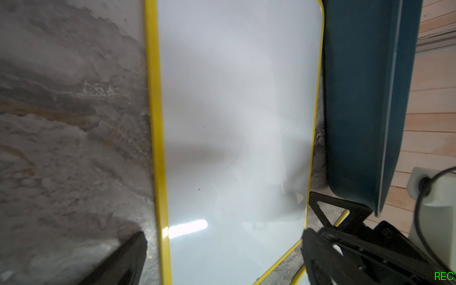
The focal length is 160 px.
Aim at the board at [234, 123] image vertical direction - Up.
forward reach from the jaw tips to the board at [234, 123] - 6 centimetres.
